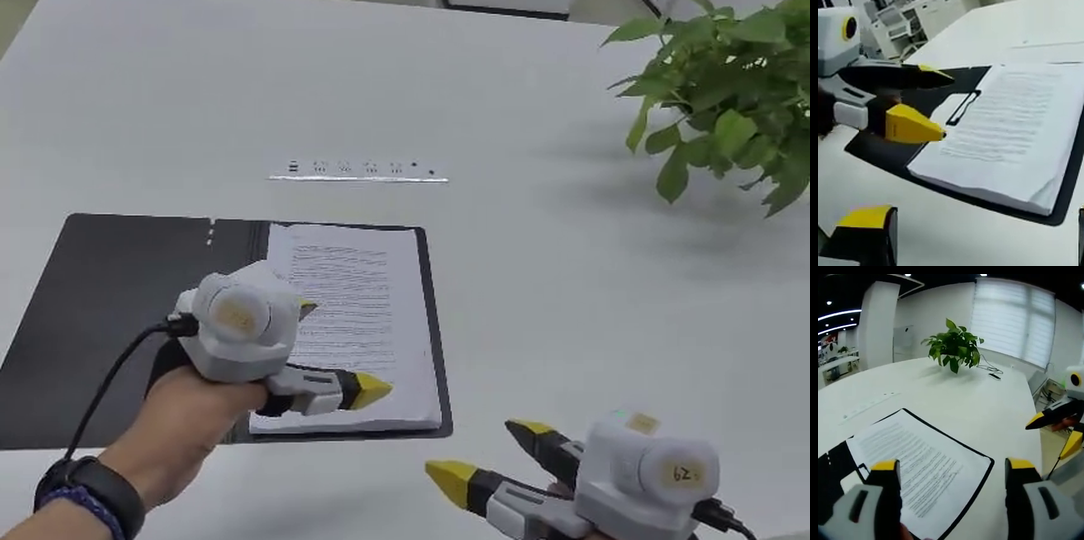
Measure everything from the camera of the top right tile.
Input: Compute the depth of point (1053, 114) in camera coordinates. Give it in metres. A rough figure will do. Number only.
Output: 0.31
Input: Compare the depth of point (1078, 132) and the clip near (963, 108). Which is farther?
Output: clip near (963, 108)
Input: Now find how far point (1053, 114) is from the clip near (963, 108). Give it in metres. A rough figure will do. Number only.
Output: 0.17
Input: Could you work out the distance between point (960, 92) and point (870, 164)? Give it in metres. A rough figure will do. Number only.
Output: 0.23
Input: What distance is point (1076, 83) from the camera at? Give it in metres. A rough figure will do. Number only.
Output: 0.34
Input: Say whether point (989, 128) sits closer to the lens than point (870, 164) does.
Output: Yes
Input: At what distance from the camera does point (880, 148) appear? Give it in metres. A rough figure will do. Number only.
Output: 0.45
